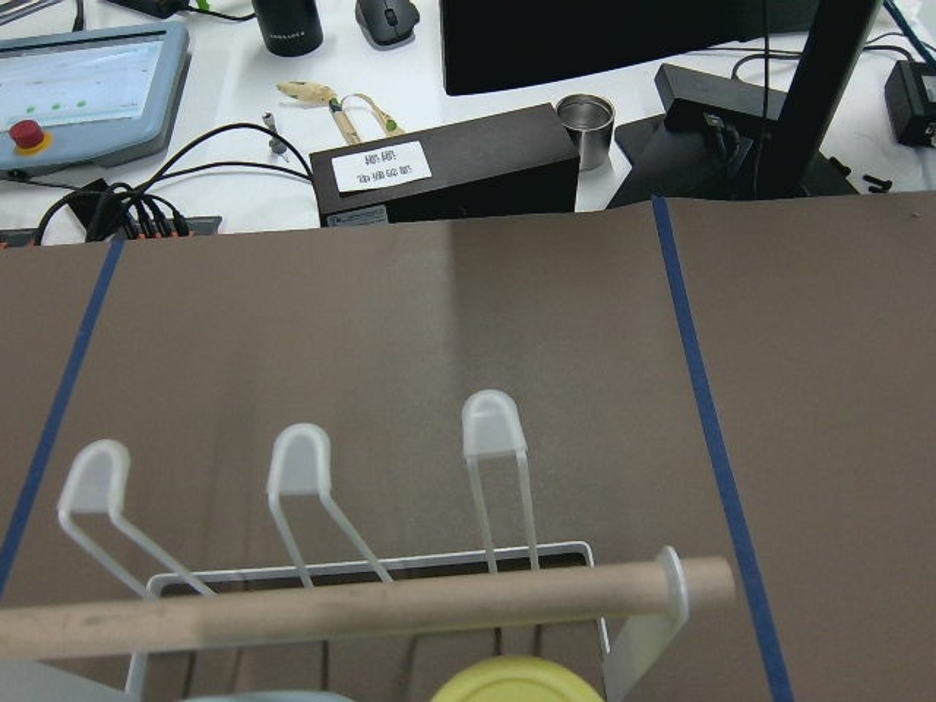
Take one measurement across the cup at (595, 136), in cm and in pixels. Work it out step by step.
Real size ≈ 6.9 cm
Opposite edges: (578, 93), (605, 161)
Size in pixels = √((605 - 578)² + (161 - 93)²) = 73 px
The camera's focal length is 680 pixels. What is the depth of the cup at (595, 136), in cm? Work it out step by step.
Distance = focal length · real size / size in pixels = 680 · 6.9 / 73 = 64.3 cm
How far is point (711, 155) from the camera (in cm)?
61.4
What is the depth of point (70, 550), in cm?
37.1
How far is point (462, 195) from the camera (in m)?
0.580
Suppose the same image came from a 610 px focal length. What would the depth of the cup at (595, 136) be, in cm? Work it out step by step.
Distance = focal length · real size / size in pixels = 610 · 6.9 / 73 = 57.7 cm
